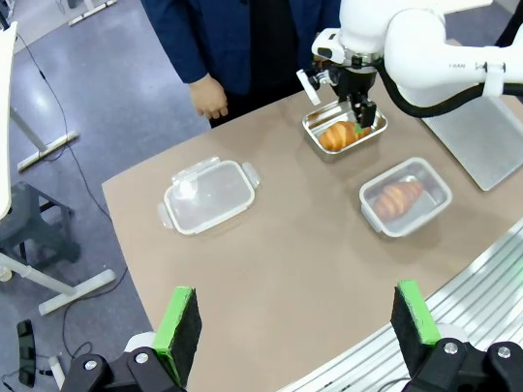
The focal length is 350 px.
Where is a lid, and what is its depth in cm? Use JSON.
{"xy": [211, 191], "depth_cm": 76.3}
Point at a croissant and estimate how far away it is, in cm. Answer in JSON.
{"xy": [340, 135], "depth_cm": 79.4}
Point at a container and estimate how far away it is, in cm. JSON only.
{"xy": [435, 199], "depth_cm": 75.1}
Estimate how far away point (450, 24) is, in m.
2.57
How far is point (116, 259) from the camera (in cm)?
158.5
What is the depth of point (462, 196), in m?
0.79
